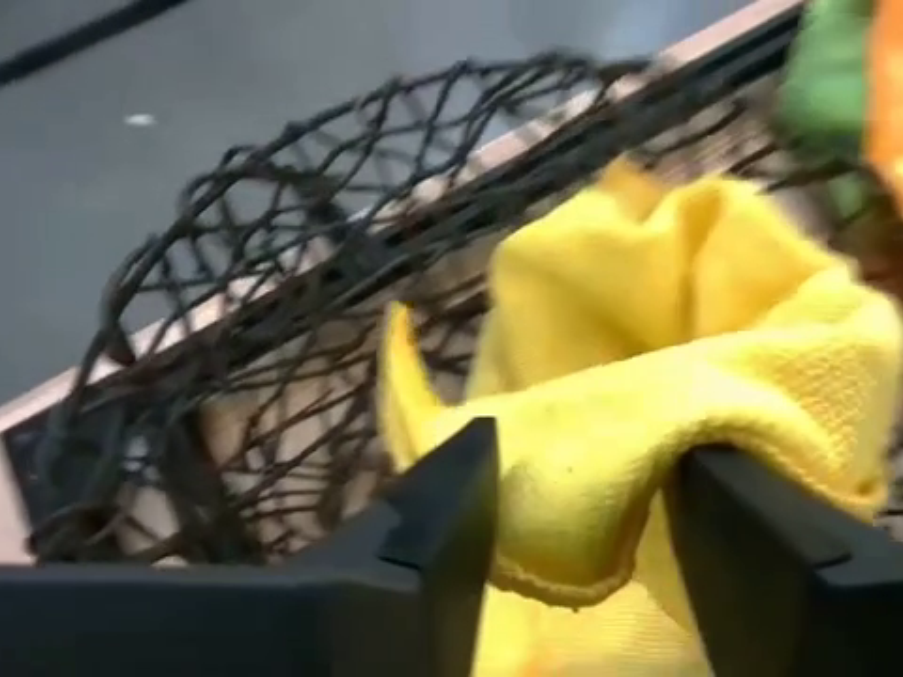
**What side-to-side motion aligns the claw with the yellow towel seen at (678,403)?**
Right: 1.2 cm

